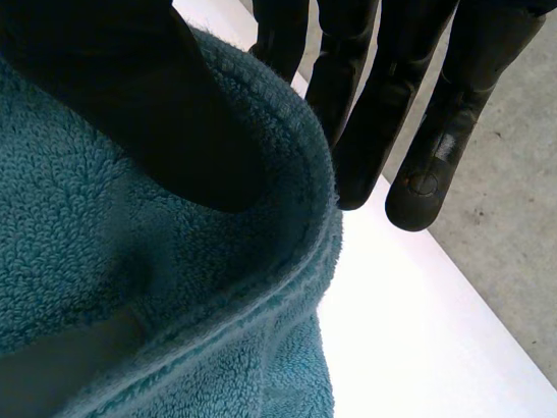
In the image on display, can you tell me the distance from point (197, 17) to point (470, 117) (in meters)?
0.628

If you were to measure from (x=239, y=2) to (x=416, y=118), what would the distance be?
0.428m

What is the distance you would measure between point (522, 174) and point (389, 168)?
0.194 metres

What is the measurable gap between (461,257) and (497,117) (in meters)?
0.212

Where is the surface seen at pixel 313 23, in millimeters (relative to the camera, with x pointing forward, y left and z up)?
(731, -63, 335)

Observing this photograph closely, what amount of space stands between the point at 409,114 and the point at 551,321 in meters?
0.366

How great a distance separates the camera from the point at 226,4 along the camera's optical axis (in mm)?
743

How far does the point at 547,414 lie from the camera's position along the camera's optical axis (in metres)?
0.477

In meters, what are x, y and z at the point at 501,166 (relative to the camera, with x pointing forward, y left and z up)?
(0.571, -0.323, 0.061)

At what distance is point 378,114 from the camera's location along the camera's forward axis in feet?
0.412

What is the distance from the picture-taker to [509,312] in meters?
0.571

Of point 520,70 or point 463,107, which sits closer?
point 463,107

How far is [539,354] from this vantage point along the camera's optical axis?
1.808 ft

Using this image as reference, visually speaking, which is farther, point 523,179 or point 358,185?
point 523,179

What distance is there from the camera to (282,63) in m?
0.144

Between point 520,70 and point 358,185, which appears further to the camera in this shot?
point 520,70

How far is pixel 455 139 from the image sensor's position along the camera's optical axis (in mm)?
115

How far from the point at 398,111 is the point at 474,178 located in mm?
532

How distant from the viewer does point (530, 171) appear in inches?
21.73

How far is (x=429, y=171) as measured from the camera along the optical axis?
0.114m

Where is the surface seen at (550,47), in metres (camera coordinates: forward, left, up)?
(0.534, -0.368, 0.218)
